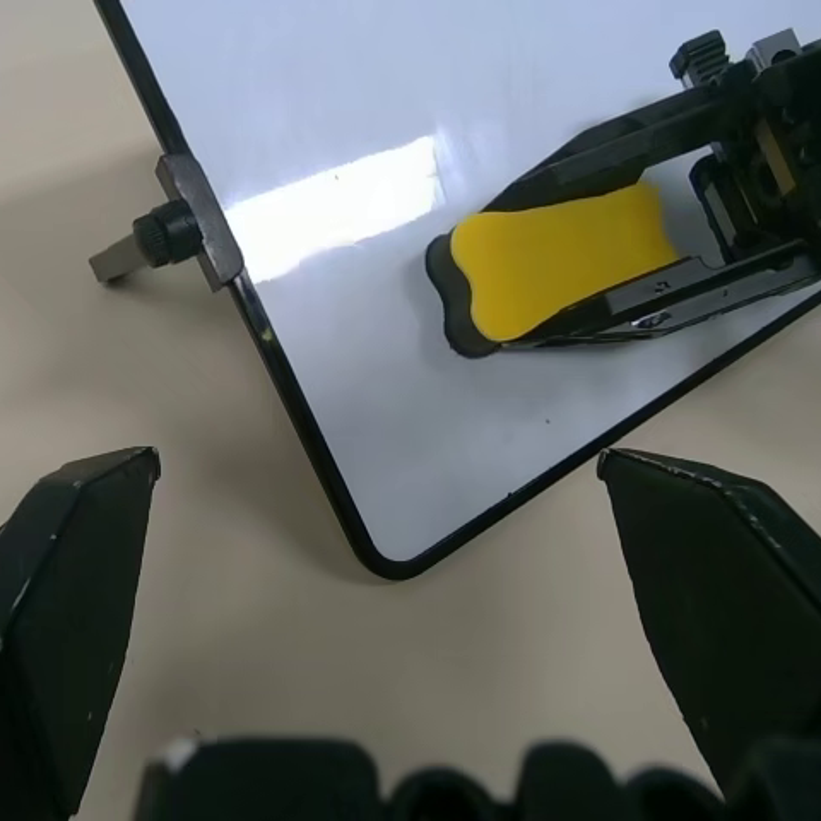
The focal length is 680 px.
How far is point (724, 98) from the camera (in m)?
0.161
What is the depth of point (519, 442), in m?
0.186
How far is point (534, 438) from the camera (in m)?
0.188
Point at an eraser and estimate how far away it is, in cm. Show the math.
Pixel: (558, 257)
Edge pixels: (526, 211), (572, 305)
Apparent size = √((572 - 526)² + (305 - 211)²) = 105 px
Physical size ≈ 2.7 cm
Distance from the camera = focal length · physical size / apparent size = 680 · 2.7 / 105 = 17.5 cm
